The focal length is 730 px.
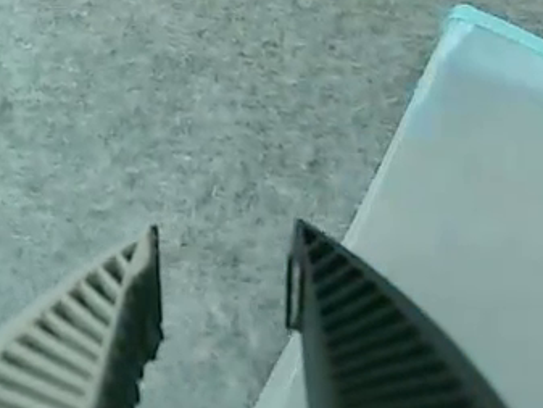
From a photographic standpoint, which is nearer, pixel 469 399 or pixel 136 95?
pixel 469 399

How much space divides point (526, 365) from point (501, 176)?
0.065 m

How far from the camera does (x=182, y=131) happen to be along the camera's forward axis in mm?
260

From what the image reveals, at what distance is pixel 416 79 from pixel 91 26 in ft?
0.423

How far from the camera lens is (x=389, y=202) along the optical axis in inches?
9.87

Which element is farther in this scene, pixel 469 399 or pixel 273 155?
pixel 273 155

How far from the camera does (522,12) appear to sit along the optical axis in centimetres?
28.9

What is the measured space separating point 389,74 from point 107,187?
112 millimetres

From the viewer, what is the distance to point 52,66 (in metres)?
0.273

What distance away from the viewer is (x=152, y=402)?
0.216m

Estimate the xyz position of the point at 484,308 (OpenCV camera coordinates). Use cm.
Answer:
(6.6, 3.2, 23.5)

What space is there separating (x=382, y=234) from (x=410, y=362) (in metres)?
0.151

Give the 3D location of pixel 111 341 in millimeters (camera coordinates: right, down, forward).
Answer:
(-22, 18, 100)

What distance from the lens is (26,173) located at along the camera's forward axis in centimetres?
25.2

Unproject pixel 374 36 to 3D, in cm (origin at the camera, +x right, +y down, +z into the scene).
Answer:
(4.0, -6.5, 28.1)

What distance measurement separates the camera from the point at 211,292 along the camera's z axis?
9.11 inches

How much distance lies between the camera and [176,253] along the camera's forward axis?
0.780ft

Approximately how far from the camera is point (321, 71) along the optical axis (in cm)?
27.2

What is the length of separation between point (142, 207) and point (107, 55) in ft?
0.226

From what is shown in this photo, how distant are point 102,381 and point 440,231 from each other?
6.81 inches
